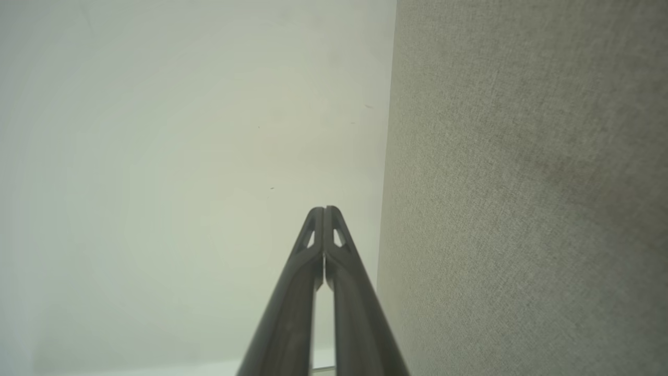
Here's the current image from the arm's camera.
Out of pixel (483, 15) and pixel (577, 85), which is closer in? pixel (577, 85)
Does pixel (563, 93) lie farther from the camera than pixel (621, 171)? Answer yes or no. yes
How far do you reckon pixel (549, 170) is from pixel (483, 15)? roughly 0.126 m
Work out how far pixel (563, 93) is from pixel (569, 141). roughly 0.025 m
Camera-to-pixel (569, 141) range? roughly 0.126 m
